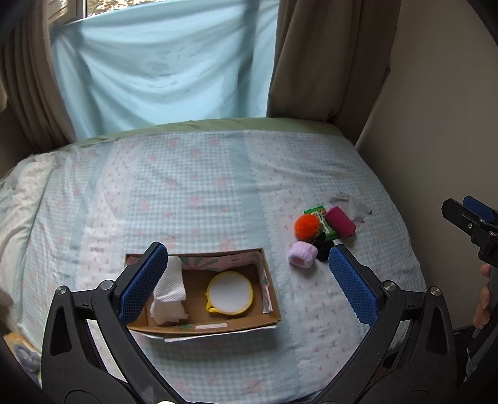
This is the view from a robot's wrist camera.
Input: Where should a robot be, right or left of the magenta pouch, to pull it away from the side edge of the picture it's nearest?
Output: left
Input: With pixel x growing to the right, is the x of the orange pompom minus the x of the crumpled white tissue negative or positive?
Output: positive
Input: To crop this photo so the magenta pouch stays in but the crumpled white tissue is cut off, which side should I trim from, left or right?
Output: left
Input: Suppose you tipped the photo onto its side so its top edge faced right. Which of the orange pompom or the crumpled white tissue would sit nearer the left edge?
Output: the crumpled white tissue
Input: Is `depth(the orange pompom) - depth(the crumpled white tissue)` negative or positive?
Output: positive
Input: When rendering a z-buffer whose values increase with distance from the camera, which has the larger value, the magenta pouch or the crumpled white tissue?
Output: the magenta pouch
